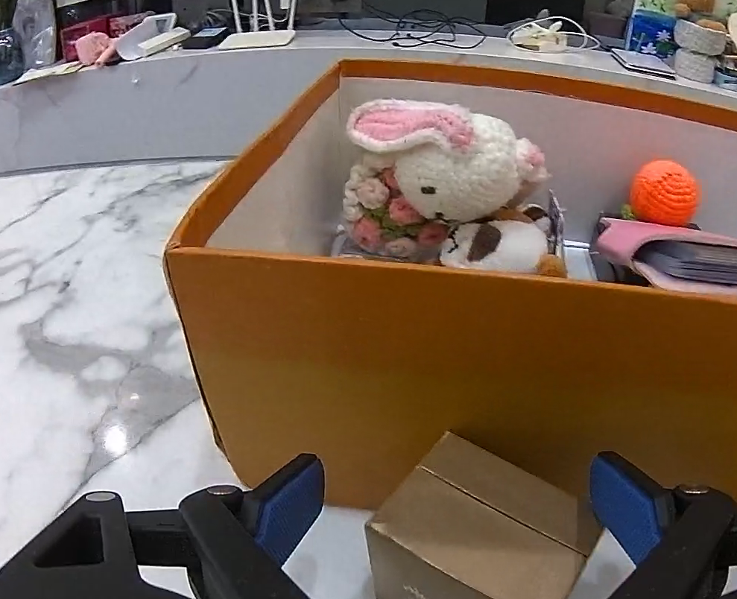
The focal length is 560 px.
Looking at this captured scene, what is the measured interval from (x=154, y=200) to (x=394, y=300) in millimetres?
354

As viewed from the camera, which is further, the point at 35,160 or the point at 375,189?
the point at 35,160

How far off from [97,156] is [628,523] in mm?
1772

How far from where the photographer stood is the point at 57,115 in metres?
1.46

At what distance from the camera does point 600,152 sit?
0.31 meters

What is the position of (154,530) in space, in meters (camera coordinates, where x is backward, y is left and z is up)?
(-0.091, 0.041, -0.041)

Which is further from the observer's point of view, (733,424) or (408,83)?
(408,83)

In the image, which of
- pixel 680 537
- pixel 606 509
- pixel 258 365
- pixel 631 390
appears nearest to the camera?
pixel 680 537

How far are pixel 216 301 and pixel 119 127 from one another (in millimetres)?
1580

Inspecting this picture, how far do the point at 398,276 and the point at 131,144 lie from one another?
161.6 cm

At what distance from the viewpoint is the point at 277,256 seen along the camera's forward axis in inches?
5.66

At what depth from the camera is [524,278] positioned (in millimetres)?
132

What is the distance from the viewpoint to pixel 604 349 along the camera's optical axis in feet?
0.46

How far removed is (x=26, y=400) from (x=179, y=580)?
0.15 meters

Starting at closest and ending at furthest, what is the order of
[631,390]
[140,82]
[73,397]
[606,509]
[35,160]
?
[606,509]
[631,390]
[73,397]
[140,82]
[35,160]

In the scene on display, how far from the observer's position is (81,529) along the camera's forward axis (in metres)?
0.09

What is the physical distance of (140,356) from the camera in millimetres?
287

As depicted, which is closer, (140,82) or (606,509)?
(606,509)

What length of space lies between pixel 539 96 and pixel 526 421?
217mm

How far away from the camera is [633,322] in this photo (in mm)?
133

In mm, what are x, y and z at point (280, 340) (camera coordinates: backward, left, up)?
(-159, 26, -11)

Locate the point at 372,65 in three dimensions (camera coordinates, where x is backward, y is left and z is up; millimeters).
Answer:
(-311, 2, 139)

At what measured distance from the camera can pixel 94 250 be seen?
378 millimetres
